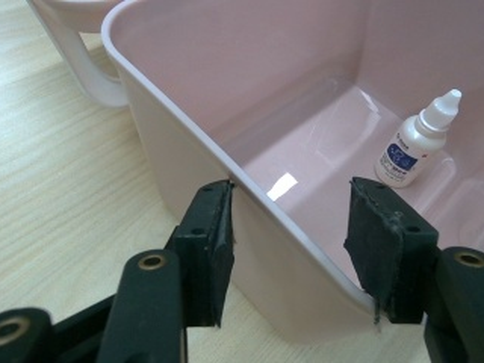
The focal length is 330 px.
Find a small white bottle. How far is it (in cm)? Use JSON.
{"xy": [418, 139], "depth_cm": 21.1}
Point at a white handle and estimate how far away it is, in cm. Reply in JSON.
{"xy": [68, 17], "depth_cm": 14.5}
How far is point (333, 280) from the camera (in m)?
0.077
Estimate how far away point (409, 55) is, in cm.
25.5
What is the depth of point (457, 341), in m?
0.062
